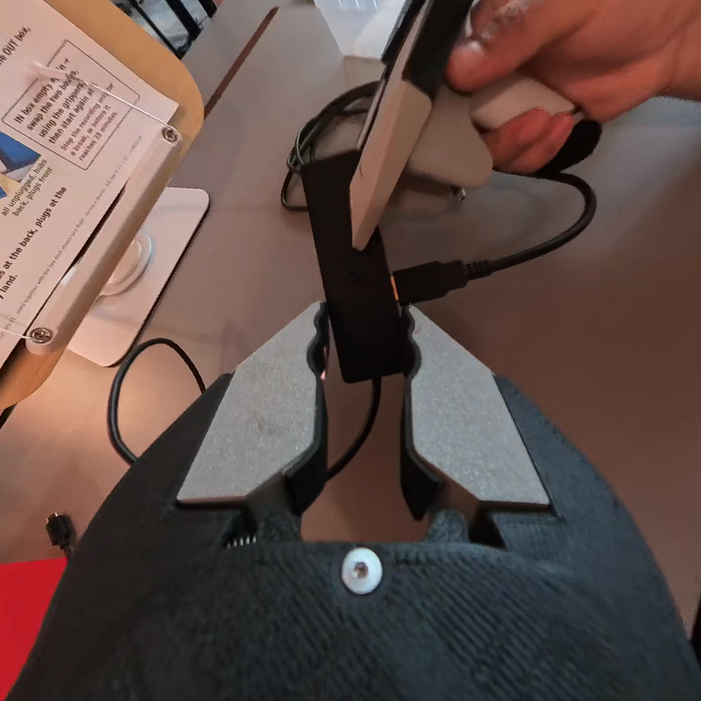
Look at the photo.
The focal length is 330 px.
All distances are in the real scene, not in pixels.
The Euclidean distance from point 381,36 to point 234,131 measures 21 cm.
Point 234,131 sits 42 cm from the camera.
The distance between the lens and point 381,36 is 32 cm.
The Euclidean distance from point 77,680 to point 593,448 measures 21 cm.
